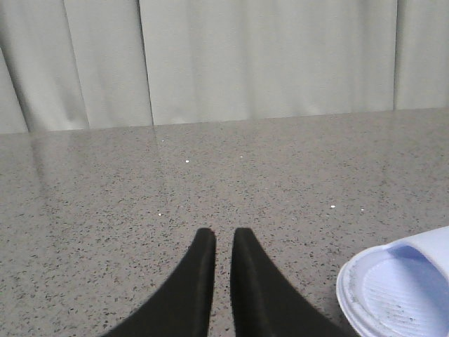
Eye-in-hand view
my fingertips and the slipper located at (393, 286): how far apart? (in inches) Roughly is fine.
Around 5 in, I'd say.
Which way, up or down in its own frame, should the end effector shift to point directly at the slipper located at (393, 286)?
The gripper should go down.
